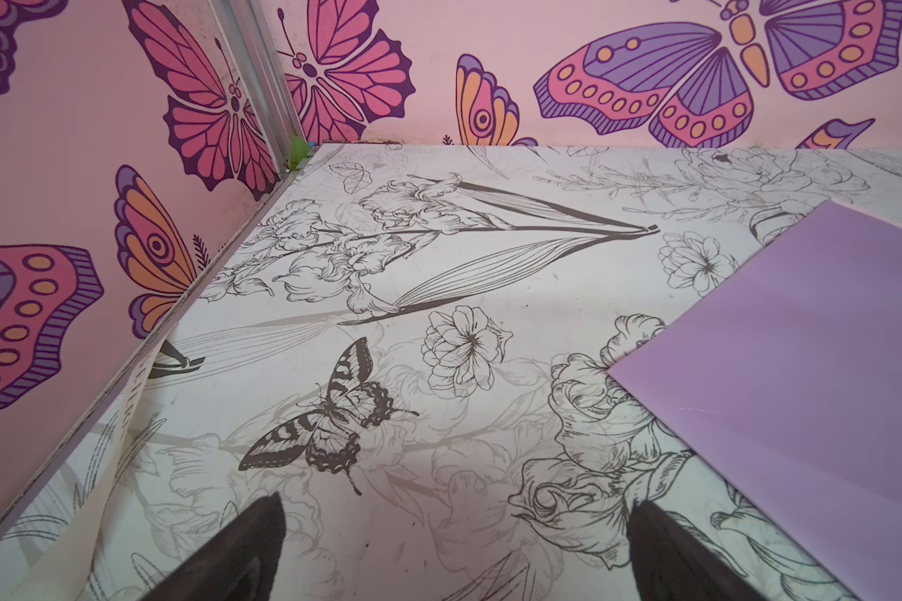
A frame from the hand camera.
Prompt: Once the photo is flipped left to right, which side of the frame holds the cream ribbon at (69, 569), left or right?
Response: right

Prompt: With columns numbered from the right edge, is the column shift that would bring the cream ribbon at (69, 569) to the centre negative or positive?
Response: negative

